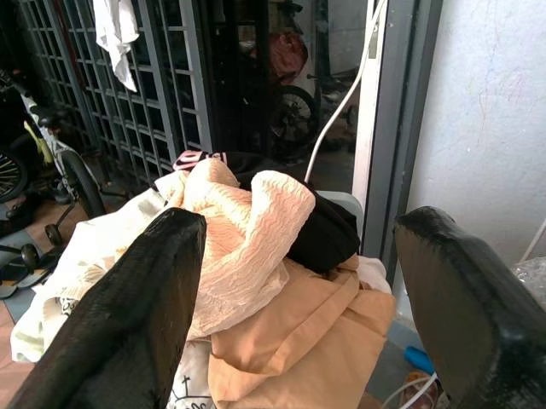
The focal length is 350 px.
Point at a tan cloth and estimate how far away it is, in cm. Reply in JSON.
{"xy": [305, 353], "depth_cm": 27.0}
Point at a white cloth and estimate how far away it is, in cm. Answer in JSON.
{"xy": [114, 14], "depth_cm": 111.2}
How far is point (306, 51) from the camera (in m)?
1.03
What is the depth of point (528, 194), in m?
0.64
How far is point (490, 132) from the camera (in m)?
0.65
